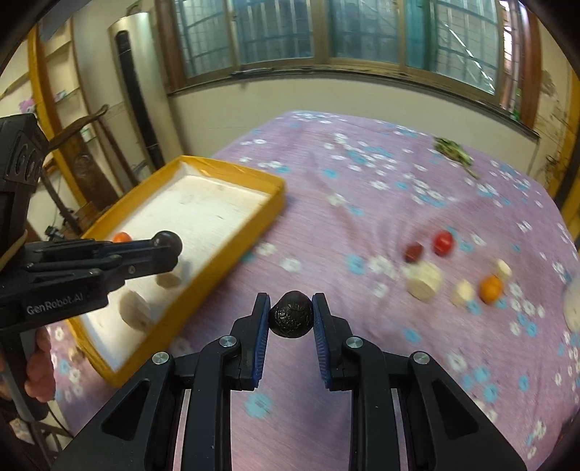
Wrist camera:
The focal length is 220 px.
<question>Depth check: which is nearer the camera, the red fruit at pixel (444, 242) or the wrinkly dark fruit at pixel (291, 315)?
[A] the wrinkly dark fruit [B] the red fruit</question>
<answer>[A]</answer>
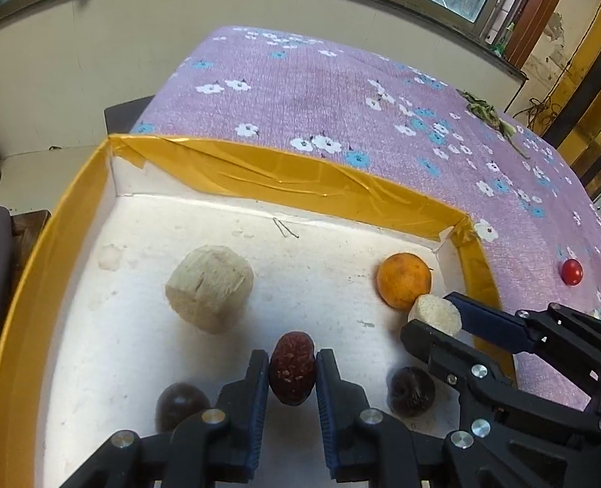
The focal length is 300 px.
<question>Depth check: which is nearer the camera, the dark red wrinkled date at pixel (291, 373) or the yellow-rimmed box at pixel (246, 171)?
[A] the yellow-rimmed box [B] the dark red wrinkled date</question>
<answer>[B]</answer>
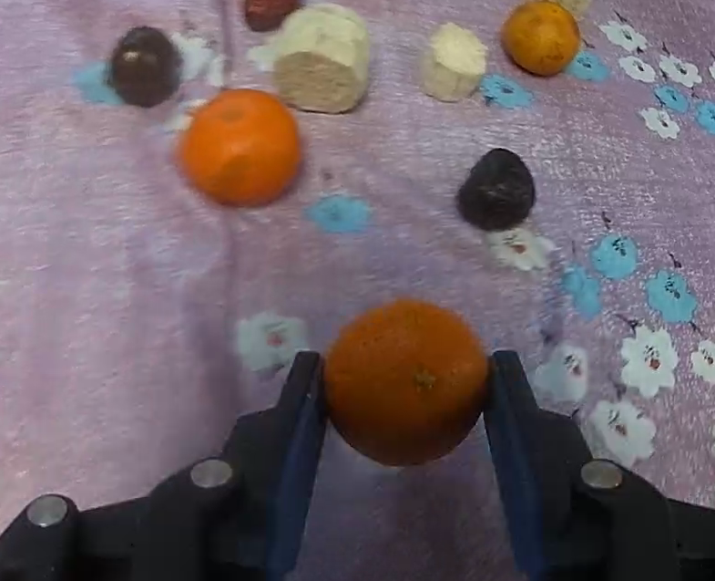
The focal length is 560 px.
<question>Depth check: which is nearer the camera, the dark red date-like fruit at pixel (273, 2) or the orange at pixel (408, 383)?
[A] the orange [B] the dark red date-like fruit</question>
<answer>[A]</answer>
